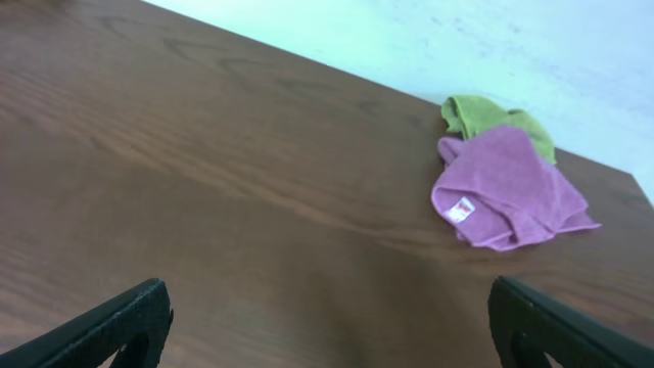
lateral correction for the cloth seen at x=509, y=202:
right
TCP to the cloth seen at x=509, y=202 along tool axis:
28.9 centimeters
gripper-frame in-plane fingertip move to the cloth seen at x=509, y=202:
right 22.7 centimeters, then down 12.0 centimeters
